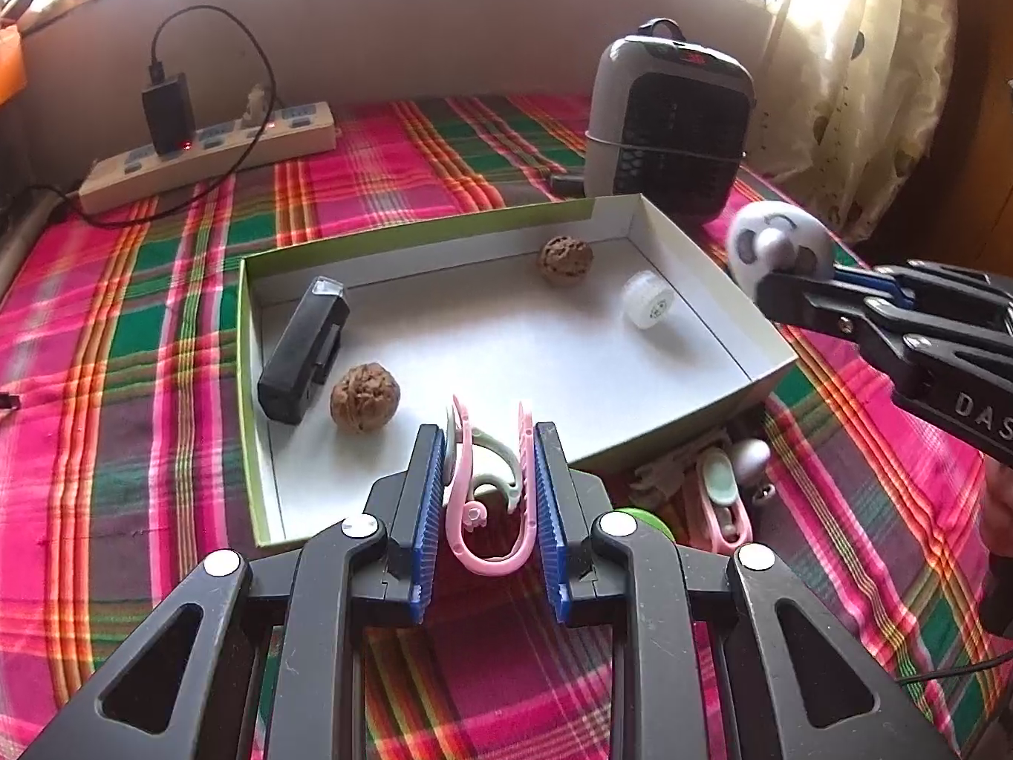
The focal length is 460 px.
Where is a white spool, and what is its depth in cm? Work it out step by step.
Position in the image: (650, 300)
Edges: (626, 320), (666, 280)
Span in pixels = sqrt((666 - 626)**2 + (320 - 280)**2) = 57 px
True span ~ 3.0 cm
Distance from the camera = focal length * true span / span in pixels = 460 * 3.0 / 57 = 24.2 cm
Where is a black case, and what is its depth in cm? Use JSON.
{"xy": [304, 351], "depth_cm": 17.7}
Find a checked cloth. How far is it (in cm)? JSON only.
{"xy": [137, 291], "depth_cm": 23.2}
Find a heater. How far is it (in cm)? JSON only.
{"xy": [672, 128], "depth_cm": 26.1}
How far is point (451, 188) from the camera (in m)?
0.333
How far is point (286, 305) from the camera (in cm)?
22.9
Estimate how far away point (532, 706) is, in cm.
11.3
